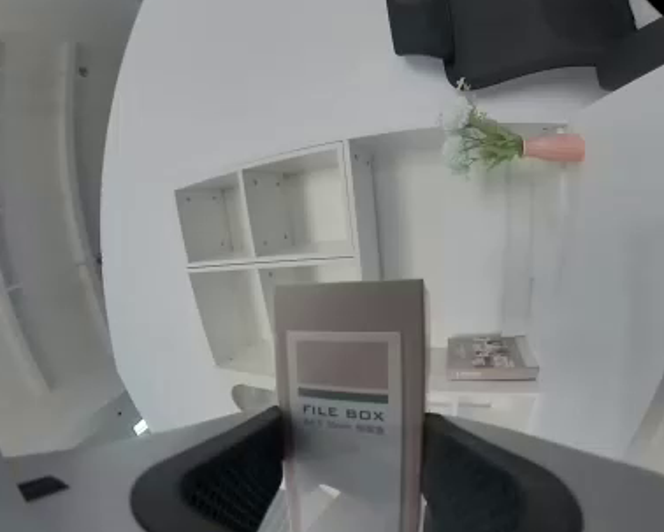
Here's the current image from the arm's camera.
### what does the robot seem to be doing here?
Moving a held file box, maybe to a shelf

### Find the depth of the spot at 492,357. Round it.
73 centimeters

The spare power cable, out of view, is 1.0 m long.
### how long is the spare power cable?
1.0 m

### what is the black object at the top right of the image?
It looks like part of a black chair.

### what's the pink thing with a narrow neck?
It's a vase with white flowers and green stems in it.

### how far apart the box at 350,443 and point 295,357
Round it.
4 centimeters

